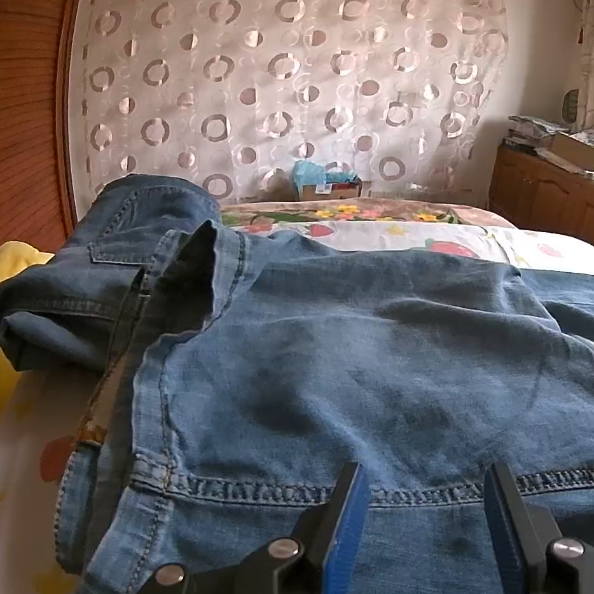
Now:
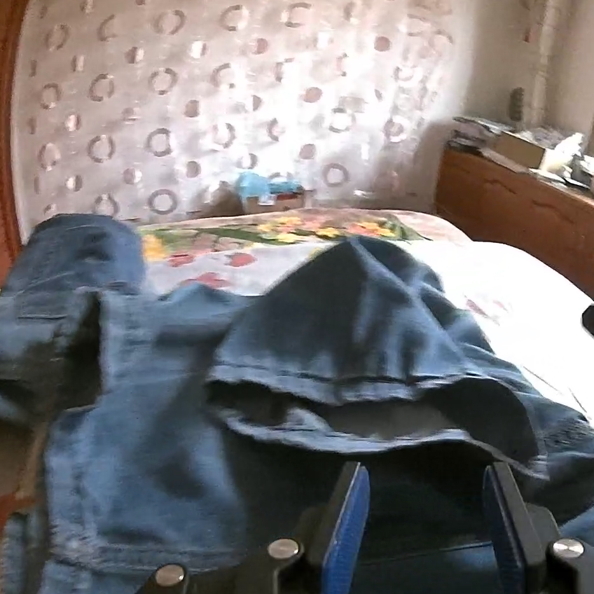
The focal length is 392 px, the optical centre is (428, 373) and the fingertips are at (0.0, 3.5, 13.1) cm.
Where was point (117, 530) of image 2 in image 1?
[208, 462]
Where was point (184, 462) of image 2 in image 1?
[288, 399]
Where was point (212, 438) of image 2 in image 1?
[318, 378]
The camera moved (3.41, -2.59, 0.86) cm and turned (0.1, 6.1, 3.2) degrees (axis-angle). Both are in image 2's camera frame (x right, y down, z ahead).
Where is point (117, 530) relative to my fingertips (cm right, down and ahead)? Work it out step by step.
Match in image 1: (208, 462)
Lens distortion: too large to triangulate
Depth by eye ≈ 12.0 cm
Right of the camera ≈ -13.6 cm
Down from the camera ≈ 6.8 cm
From the fingertips = (right, down, depth) − fingertips = (-13.6, 6.8, 12.0) − (0.0, 3.5, 13.1) = (-13.6, 3.3, -1.1) cm
If I closed now, would that point be between the fingertips? no
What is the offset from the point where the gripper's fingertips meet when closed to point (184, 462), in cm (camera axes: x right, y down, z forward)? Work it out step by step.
Match in image 1: (288, 399)
Lens distortion: too large to triangulate
Depth by eye ≈ 15.8 cm
Right of the camera ≈ -11.7 cm
Down from the camera ≈ 4.2 cm
From the fingertips = (right, down, depth) − fingertips = (-11.7, 4.2, 15.8) − (0.0, 3.5, 13.1) = (-11.7, 0.7, 2.7) cm
If I closed now, would that point be between the fingertips? no
